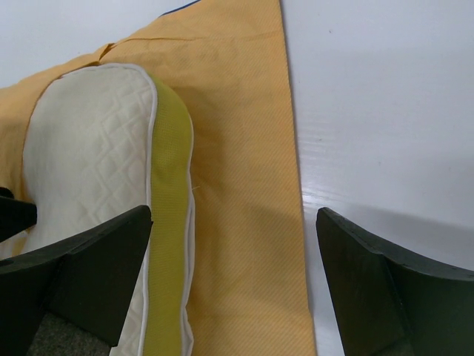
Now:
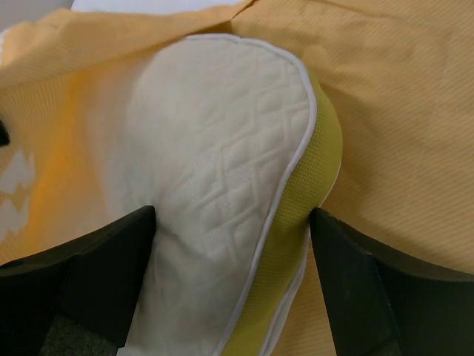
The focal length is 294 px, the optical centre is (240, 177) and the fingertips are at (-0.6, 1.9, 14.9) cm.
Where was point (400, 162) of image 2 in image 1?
[233, 118]
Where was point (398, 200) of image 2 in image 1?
[240, 141]
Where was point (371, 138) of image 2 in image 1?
[212, 110]
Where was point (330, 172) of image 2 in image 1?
[184, 127]
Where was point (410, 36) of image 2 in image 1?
[214, 46]
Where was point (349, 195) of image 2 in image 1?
[213, 151]
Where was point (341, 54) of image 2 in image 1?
[178, 65]
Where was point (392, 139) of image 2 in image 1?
[224, 106]
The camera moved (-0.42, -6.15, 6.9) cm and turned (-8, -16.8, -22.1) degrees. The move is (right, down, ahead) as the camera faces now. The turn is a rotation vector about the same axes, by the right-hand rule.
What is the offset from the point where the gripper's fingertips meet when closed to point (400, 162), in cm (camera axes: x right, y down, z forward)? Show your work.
Same point in image 1: (233, 118)
Lens distortion: small
Without the rotation = (233, 118) rotated by (8, 16.8, 22.1) degrees = (354, 90)
Shift in y = 90 - 162 = -72 px
Pixels from centre = 90 - 177 = -87 px
Depth = (focal length * move down - pixels from centre * move ahead) / shift = (294 * (-6.15) - (-87) * 6.9) / (-72) = (-1808.1 - (-600.3)) / (-72) = -1207.8 / (-72) = 16.8 cm
Right of the camera ≈ 9.3 cm
Down from the camera ≈ -0.9 cm
Offset = (right, down, depth) - fingertips = (9.3, -0.9, 16.8) - (-0.6, 1.9, 14.9) = (9.9, -2.8, 1.9) cm
Between the fingers? no
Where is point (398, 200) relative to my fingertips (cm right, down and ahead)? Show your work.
Same point in image 1: (240, 141)
Lens distortion: small
Without the rotation = (240, 141) rotated by (8, 16.8, 22.1) degrees = (351, 116)
Shift in y = 116 - 200 = -84 px
Pixels from centre = 116 - 177 = -61 px
Depth = (focal length * move down - pixels from centre * move ahead) / shift = (294 * (-6.15) - (-61) * 6.9) / (-84) = (-1808.1 - (-420.9)) / (-84) = -1387.2 / (-84) = 16.5 cm
Right of the camera = (x - centre x) * depth / focal length = (398 - 240) * 16.5 / 294 = 8.9 cm
Down from the camera = (y - centre y) * depth / focal length = (200 - 177) * 16.5 / 294 = 1.3 cm
Offset = (right, down, depth) - fingertips = (8.9, 1.3, 16.5) - (-0.6, 1.9, 14.9) = (9.5, -0.6, 1.6) cm
Between the fingers? no
